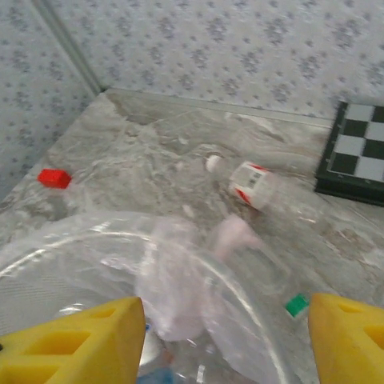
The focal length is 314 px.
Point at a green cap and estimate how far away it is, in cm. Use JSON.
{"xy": [295, 305], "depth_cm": 38.3}
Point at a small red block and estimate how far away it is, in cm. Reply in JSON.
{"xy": [54, 178], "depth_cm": 65.0}
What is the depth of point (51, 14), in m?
0.721
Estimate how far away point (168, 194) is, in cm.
59.4
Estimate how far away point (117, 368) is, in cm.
7.2
